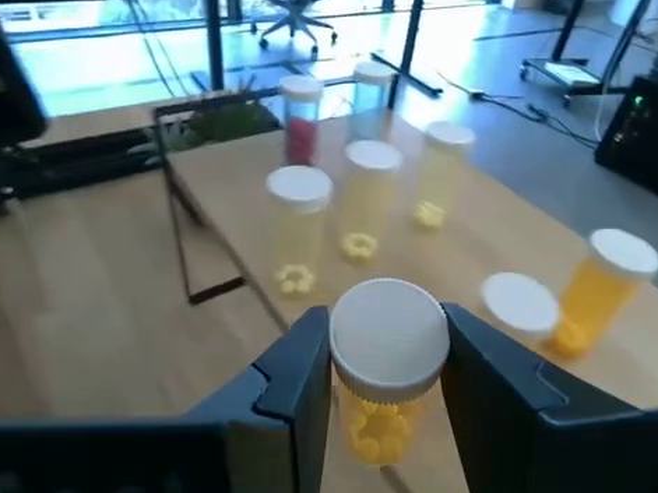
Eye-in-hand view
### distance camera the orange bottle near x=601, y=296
181 mm.

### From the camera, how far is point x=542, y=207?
2152 mm.

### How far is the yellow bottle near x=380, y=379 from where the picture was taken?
89 mm.

